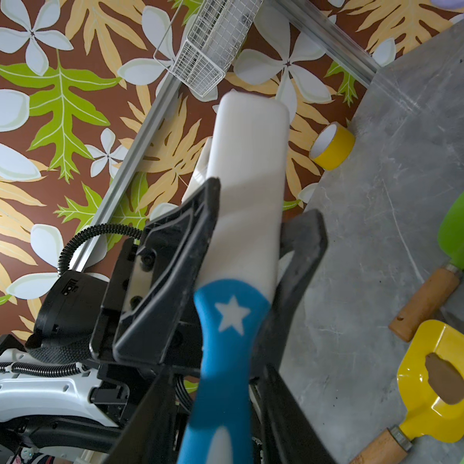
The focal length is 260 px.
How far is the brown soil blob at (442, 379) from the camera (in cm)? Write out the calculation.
True span ≈ 2.7 cm
Opposite edges: (431, 388), (457, 370)
Apparent span = √((457 − 431)² + (388 − 370)²) = 32 px
Distance = focal length × true span / apparent span = 260 × 2.7 / 32 = 21.9 cm
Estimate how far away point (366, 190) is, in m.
0.463
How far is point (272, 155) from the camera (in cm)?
11.4
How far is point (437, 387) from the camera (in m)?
0.242
